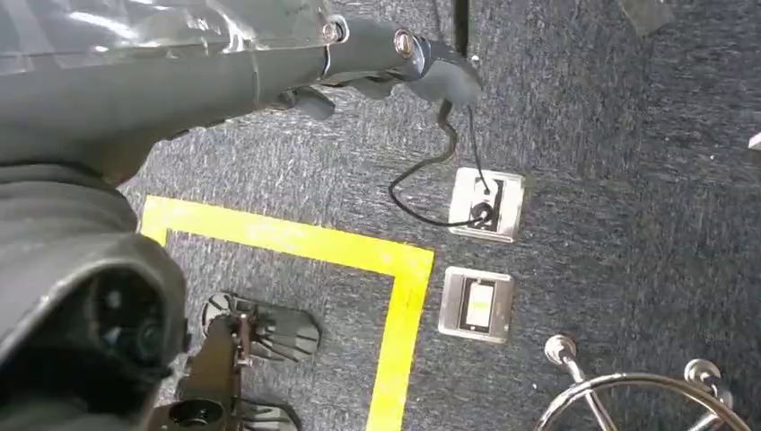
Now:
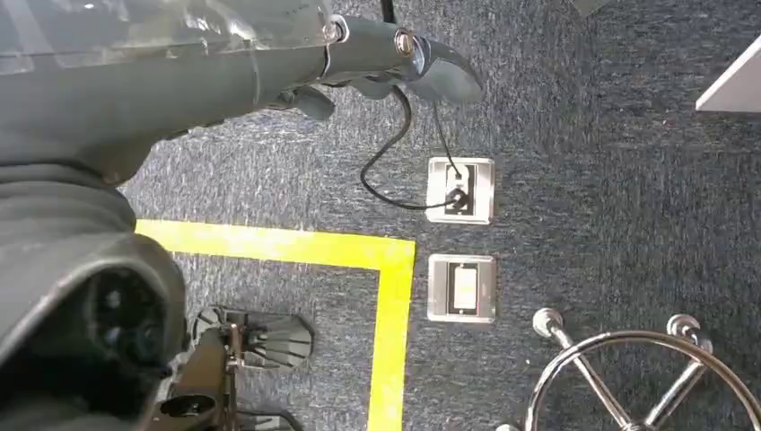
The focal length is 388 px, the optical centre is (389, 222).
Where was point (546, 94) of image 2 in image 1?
[589, 114]
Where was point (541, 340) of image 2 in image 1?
[551, 367]
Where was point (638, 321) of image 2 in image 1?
[655, 361]
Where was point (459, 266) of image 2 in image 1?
[476, 282]
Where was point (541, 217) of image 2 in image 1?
[567, 242]
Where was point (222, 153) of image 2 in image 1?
[246, 139]
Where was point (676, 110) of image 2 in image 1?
[726, 146]
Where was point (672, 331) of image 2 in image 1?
[690, 376]
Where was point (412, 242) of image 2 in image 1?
[430, 252]
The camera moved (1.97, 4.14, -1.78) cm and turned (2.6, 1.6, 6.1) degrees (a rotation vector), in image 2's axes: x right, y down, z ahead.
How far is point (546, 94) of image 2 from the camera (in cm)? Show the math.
In image 1: (589, 114)
Lens distortion: small
With the camera's turn undone = (589, 114) rotated by (-2.6, -1.6, -6.1) degrees = (562, 115)
Disparity in y = 115 - 94 = 21 px
Pixels from centre = 115 - 222 = -107 px
Depth = (focal length * move down - pixels from centre * move ahead) / disparity = (388 * 4.14 - (-107) * (-1.78)) / 21 = (1606.32 - 190.46) / 21 = 1415.86 / 21 = 67.4 cm
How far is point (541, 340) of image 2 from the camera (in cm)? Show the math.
In image 1: (551, 367)
Lens distortion: small
With the camera's turn undone = (551, 367) rotated by (-2.6, -1.6, -6.1) degrees = (557, 368)
Disparity in y = 368 - 340 = 28 px
Pixels from centre = 368 - 222 = 146 px
Depth = (focal length * move down - pixels from centre * move ahead) / disparity = (388 * 4.14 - 146 * (-1.78)) / 28 = (1606.32 - (-259.88)) / 28 = 1866.2 / 28 = 66.7 cm
